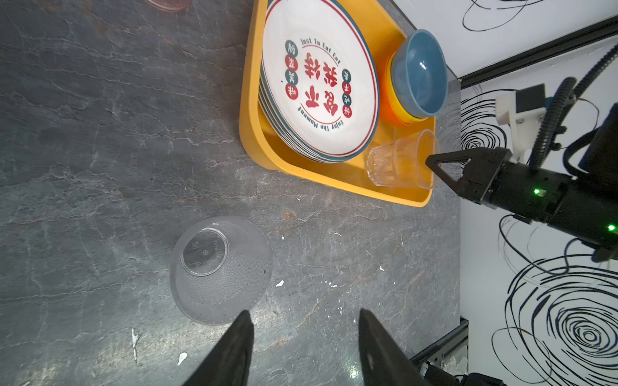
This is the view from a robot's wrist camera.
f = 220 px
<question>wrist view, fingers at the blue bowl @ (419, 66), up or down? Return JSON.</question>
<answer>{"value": "up"}</answer>
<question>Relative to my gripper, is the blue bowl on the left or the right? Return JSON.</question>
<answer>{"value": "right"}</answer>
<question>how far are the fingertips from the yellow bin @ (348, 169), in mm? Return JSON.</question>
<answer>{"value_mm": 285}</answer>
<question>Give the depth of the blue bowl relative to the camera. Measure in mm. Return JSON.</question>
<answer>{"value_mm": 356}</answer>
